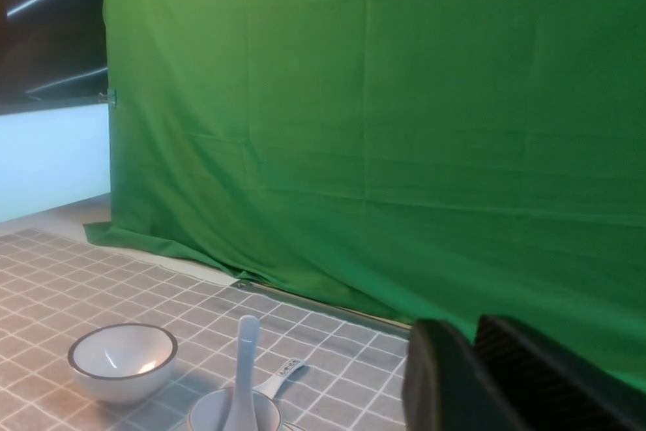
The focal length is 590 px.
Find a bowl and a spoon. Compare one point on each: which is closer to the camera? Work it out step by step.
Bowl: pixel (122, 356), depth ≈ 66.0 cm
Spoon: pixel (246, 340), depth ≈ 49.3 cm
Comparison: 49.3 < 66.0
Closer to the camera: spoon
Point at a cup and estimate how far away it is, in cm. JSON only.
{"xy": [212, 407], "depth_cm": 53.0}
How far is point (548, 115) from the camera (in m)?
0.657
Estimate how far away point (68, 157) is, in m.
2.120
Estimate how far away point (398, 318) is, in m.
0.789
